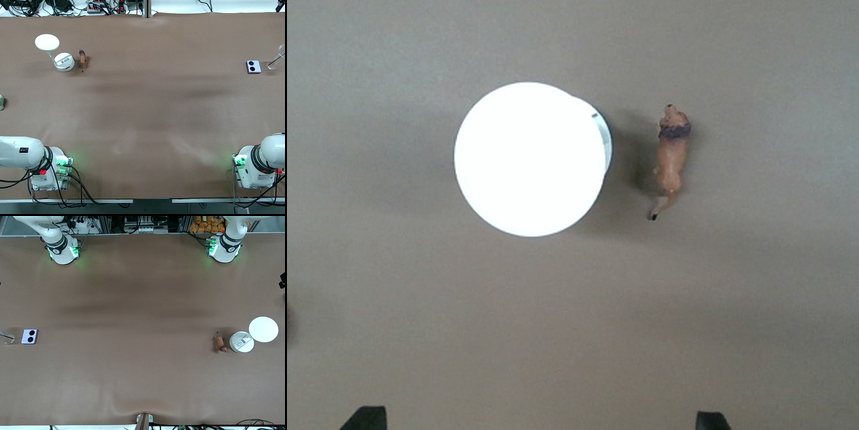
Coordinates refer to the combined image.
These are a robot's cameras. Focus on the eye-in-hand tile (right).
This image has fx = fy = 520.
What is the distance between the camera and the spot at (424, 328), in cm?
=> approximately 66.0 cm
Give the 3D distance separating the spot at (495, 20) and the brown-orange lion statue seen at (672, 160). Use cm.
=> approximately 25.7 cm
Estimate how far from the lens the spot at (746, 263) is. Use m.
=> approximately 0.633 m
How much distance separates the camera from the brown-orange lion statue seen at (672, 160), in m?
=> approximately 0.562 m
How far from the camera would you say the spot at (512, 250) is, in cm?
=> approximately 64.2 cm
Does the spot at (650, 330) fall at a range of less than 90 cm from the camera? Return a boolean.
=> true
